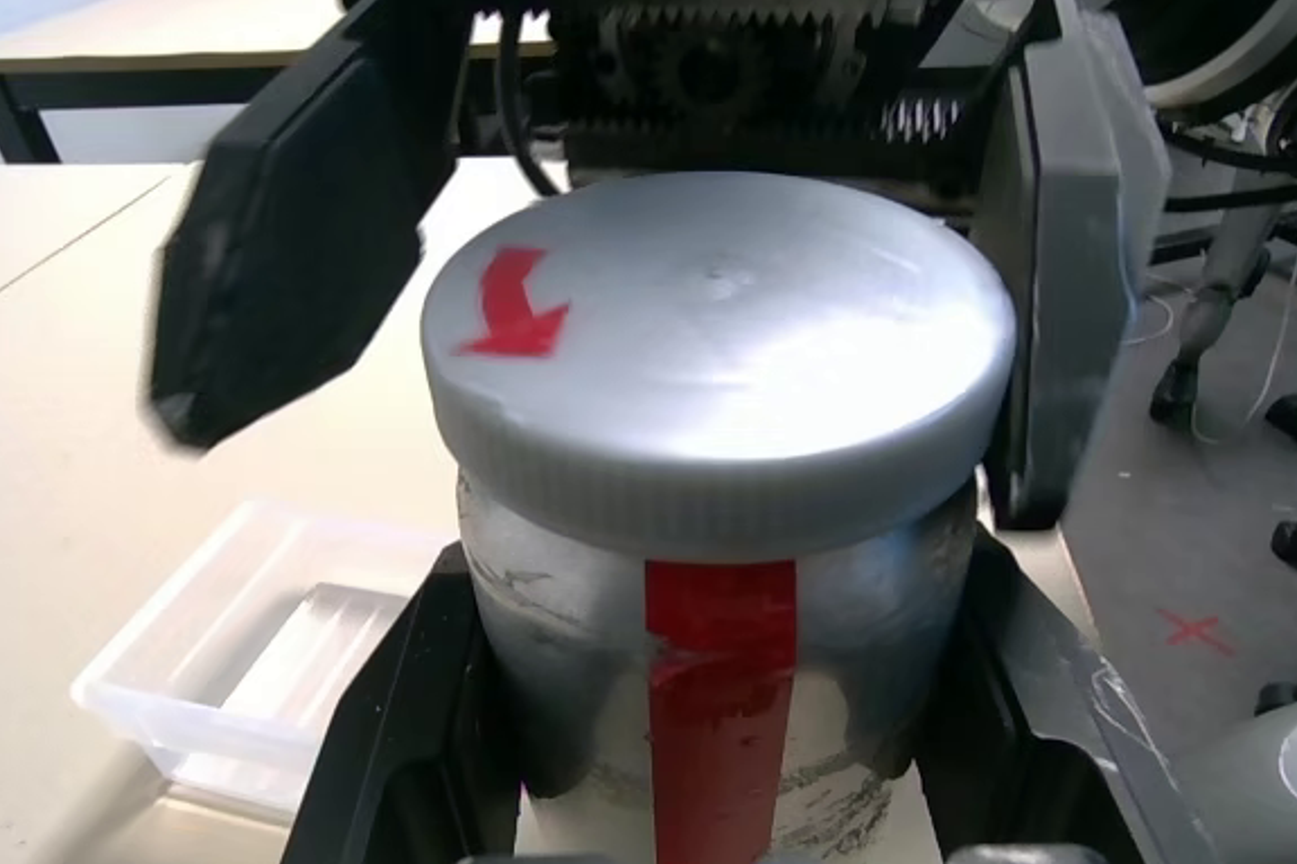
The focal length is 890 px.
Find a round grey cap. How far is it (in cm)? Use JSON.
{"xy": [689, 366], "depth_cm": 7.6}
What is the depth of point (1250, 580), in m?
1.35
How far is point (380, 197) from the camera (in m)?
0.12
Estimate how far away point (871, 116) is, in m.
0.13
